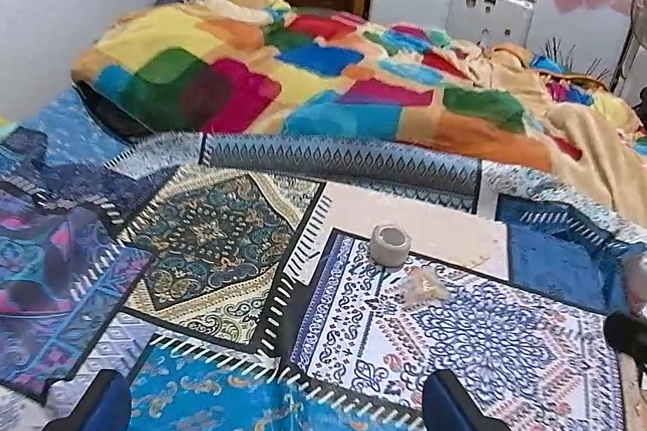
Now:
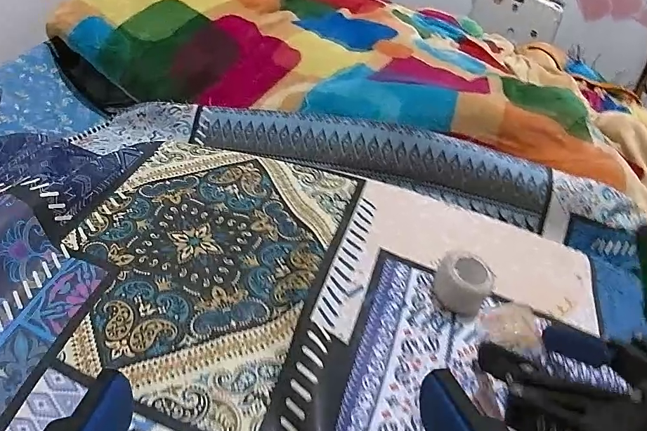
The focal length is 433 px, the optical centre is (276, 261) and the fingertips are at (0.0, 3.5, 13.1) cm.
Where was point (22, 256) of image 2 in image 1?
[93, 247]
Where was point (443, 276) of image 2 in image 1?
[373, 241]
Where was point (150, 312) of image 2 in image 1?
[182, 274]
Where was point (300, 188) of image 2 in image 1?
[279, 191]
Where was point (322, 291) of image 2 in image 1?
[291, 255]
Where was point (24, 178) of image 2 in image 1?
[86, 196]
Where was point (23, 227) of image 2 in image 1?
[93, 228]
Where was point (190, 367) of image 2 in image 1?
[209, 304]
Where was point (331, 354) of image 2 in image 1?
[296, 291]
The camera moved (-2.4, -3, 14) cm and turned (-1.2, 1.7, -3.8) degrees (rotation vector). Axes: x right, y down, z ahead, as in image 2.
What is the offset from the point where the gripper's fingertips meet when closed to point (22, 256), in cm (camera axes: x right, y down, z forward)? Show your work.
Same point in image 1: (93, 247)
Lens distortion: too large to triangulate
Depth by eye ≈ 23.4 cm
Right of the camera ≈ -15.7 cm
Down from the camera ≈ -0.3 cm
From the fingertips = (right, down, depth) - fingertips = (-15.7, -0.3, 23.4) - (0.0, 3.5, 13.1) = (-15.7, -3.8, 10.3) cm
Between the fingers? no
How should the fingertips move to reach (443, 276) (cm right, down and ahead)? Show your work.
Same point in image 1: (373, 241)
Lens distortion: too large to triangulate
Depth by eye ≈ 24.6 cm
Right of the camera ≈ 10.1 cm
Down from the camera ≈ 0.9 cm
From the fingertips = (right, down, depth) - fingertips = (10.1, 0.9, 24.6) - (0.0, 3.5, 13.1) = (10.1, -2.6, 11.5) cm
Between the fingers? no
